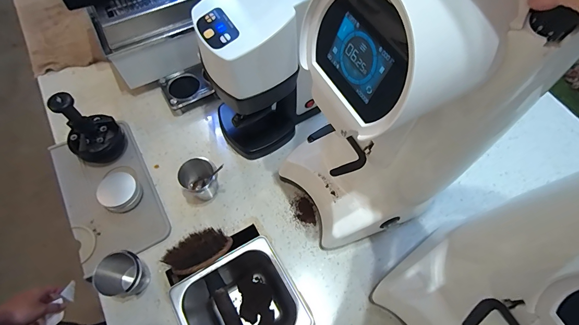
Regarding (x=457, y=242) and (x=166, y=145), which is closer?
(x=457, y=242)

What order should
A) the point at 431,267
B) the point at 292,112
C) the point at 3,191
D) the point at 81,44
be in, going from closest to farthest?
the point at 431,267 → the point at 292,112 → the point at 81,44 → the point at 3,191

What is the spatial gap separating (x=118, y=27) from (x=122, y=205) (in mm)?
301

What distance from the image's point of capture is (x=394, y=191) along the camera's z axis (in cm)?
44.5

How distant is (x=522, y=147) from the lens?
1.997ft

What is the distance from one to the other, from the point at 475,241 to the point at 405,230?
14.0cm

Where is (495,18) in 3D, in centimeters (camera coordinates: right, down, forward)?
(14.0, -9.8, 21.1)

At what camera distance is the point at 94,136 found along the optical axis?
0.54m

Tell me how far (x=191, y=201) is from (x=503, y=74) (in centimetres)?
47.8

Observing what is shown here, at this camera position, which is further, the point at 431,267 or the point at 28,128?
the point at 28,128

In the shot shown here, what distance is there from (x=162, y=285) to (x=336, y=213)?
11.65 inches

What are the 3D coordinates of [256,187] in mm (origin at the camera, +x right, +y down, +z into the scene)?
(-60, 45, 560)

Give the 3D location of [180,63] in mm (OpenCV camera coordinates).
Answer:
(-219, -199, 622)

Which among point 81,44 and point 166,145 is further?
point 81,44

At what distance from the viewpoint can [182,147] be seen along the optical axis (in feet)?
1.96

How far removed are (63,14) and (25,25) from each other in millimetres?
84

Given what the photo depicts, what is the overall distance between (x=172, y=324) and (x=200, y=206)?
7.29 inches

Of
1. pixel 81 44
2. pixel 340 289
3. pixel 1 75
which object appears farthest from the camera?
pixel 1 75

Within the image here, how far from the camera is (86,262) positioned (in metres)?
0.49

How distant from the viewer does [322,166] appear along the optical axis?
49.8 cm

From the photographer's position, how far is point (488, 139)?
33.2 cm

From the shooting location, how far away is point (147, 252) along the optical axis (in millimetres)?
508

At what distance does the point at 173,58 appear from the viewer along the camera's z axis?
60.5 centimetres
